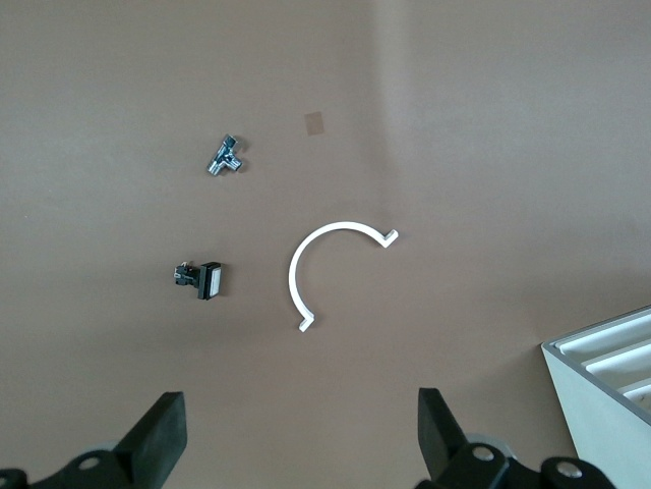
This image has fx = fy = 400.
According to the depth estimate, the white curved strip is 56.1 cm from the camera.
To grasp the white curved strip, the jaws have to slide right.
